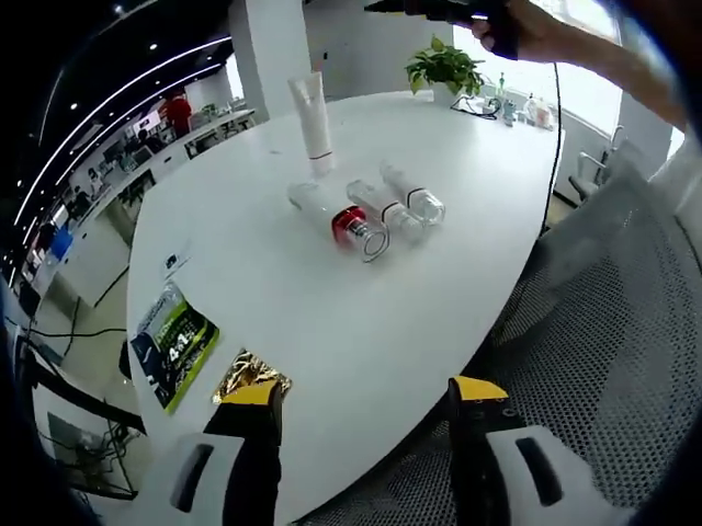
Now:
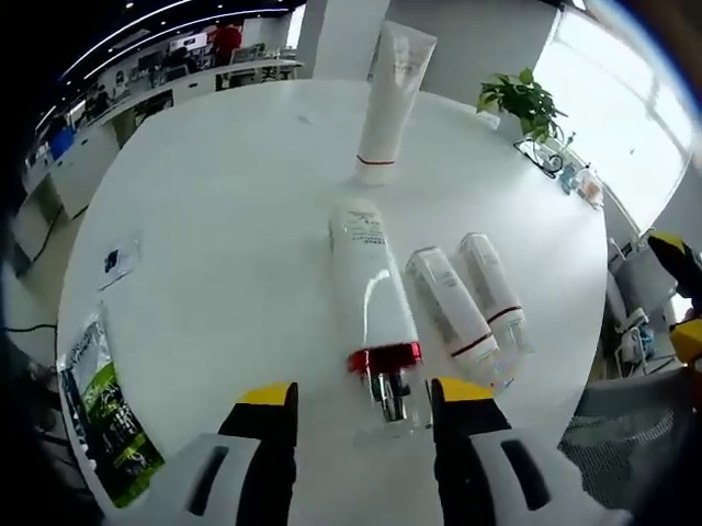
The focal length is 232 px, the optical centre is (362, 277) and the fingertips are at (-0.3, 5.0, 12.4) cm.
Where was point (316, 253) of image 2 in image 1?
[295, 218]
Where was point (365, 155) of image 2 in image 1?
[311, 154]
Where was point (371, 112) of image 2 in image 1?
[304, 128]
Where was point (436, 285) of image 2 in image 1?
[361, 193]
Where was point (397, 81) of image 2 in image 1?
[309, 106]
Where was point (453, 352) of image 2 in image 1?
[381, 218]
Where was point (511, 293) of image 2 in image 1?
[415, 184]
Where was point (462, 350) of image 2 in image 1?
[383, 213]
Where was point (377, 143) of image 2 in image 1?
[316, 143]
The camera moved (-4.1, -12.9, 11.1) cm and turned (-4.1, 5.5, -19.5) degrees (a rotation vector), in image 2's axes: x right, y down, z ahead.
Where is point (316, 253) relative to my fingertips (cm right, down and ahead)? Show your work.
Match in image 1: (295, 218)
Lens distortion: too large to triangulate
Depth ≈ 18.4 cm
Right of the camera = (x − centre x) × depth / focal length = (316 − 362) × 18.4 / 232 = -3.6 cm
Down from the camera = (y − centre y) × depth / focal length = (253 − 277) × 18.4 / 232 = -1.9 cm
Offset = (right, down, depth) − fingertips = (-3.6, -1.9, 18.4) − (-0.3, 5.0, 12.4) = (-3.3, -6.9, 6.0) cm
Between the fingers? no
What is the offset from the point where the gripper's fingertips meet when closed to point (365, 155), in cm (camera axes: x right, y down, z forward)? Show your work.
Match in image 1: (311, 154)
Lens distortion: too large to triangulate
Depth ≈ 21.5 cm
Right of the camera ≈ 0.4 cm
Down from the camera ≈ -12.6 cm
Offset = (right, down, depth) − fingertips = (0.4, -12.6, 21.5) − (-0.3, 5.0, 12.4) = (0.7, -17.6, 9.1) cm
Between the fingers? no
